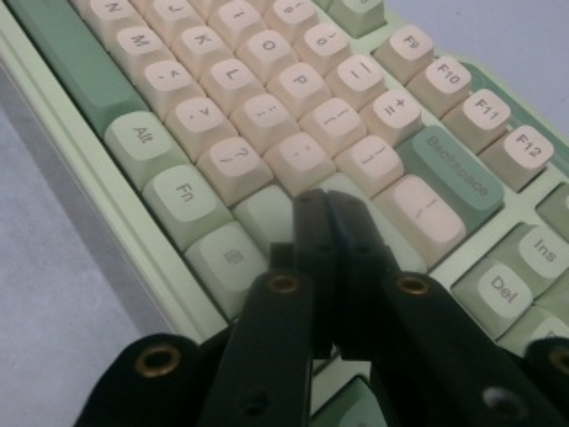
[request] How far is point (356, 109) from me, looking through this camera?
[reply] 13.5 centimetres
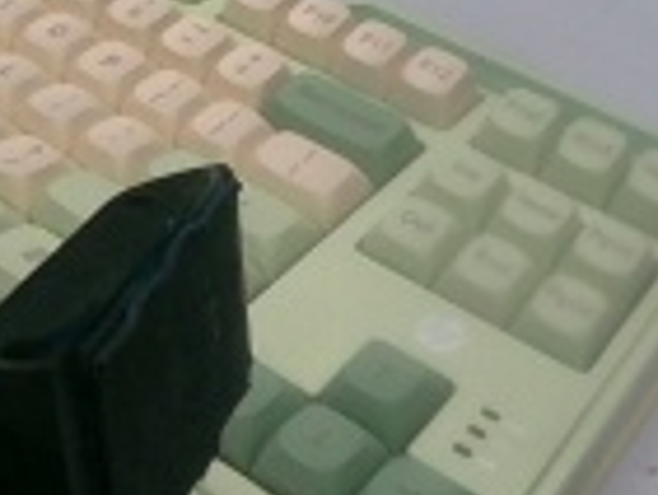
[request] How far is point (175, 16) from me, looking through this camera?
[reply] 27.6 centimetres
